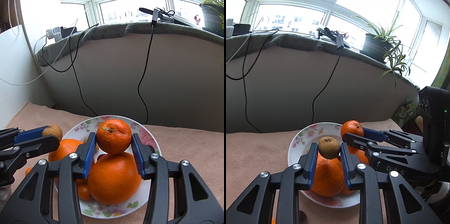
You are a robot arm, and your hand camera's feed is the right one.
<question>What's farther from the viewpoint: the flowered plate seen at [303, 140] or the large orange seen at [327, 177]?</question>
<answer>The flowered plate sits farther back.</answer>
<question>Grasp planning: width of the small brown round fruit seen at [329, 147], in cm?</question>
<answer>Something like 2.4 centimeters.</answer>
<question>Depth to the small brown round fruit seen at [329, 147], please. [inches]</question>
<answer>The camera is 4.3 inches from the small brown round fruit seen at [329, 147].</answer>
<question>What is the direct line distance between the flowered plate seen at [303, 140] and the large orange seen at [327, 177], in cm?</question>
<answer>They're about 10.1 centimeters apart.</answer>
